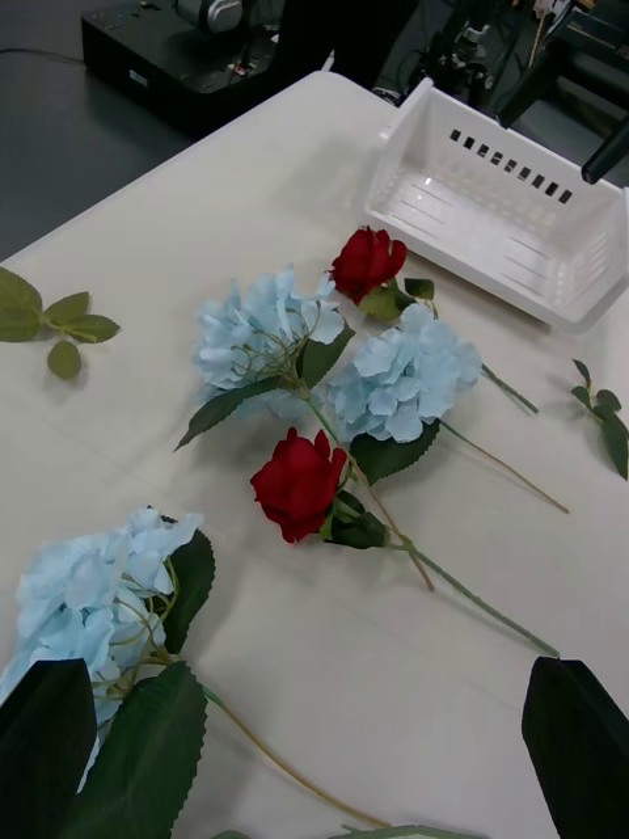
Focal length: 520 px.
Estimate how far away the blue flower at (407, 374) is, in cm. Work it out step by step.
Actual size: about 14.9 cm
Endpoints: (344, 438), (452, 330)
Size in pixels = sqrt((452 - 344)^2 + (438 - 330)^2) = 153 px
Depth = focal length * actual size / size in pixels = 520 * 14.9 / 153 = 50.6 cm
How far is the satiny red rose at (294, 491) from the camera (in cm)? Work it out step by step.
Actual size: about 7.9 cm
Endpoints: (272, 520), (330, 445)
Size in pixels = sqrt((330 - 272)^2 + (520 - 445)^2) = 95 px
Depth = focal length * actual size / size in pixels = 520 * 7.9 / 95 = 43.2 cm
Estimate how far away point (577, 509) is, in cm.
55.3
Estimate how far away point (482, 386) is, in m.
0.615
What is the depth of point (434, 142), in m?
0.820
